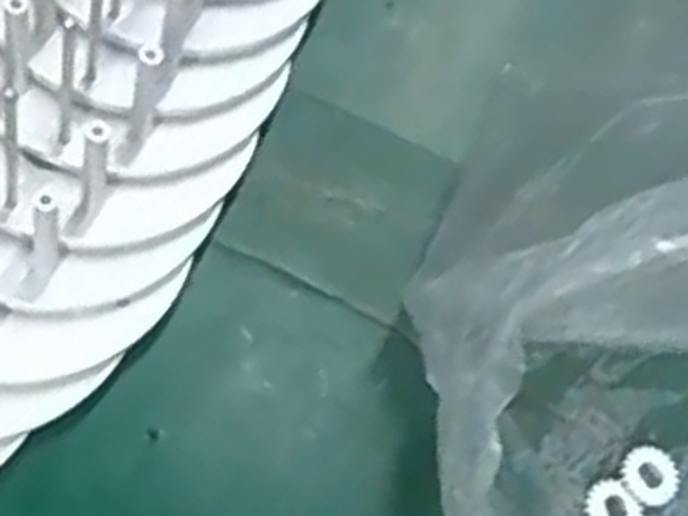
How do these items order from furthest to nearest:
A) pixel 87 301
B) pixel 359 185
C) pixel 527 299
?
pixel 359 185, pixel 87 301, pixel 527 299

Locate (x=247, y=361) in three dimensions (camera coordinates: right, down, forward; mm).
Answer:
(-18, 19, 216)

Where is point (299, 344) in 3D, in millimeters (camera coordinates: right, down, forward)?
(-8, 16, 218)

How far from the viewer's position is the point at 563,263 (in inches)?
6.88

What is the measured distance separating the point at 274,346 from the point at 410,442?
30 millimetres

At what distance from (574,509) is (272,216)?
77 mm

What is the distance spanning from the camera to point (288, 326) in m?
0.218

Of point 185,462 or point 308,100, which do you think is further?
point 308,100

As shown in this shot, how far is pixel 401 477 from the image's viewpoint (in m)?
0.213

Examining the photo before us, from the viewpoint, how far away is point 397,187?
228 mm

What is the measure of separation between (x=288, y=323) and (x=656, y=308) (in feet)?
0.219

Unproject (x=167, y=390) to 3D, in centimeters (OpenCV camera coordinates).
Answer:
(-3.2, 2.4, 21.3)

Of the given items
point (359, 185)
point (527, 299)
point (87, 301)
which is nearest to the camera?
point (527, 299)

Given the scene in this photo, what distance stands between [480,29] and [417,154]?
1.18 inches

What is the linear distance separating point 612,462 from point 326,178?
7.5 centimetres

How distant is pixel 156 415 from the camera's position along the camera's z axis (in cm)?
21.2

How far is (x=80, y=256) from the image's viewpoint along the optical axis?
0.669ft

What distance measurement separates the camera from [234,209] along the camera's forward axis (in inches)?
8.82

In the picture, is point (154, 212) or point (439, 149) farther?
point (439, 149)

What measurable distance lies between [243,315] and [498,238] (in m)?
0.056

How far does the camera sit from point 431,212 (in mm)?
227

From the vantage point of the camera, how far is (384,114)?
23.3 centimetres
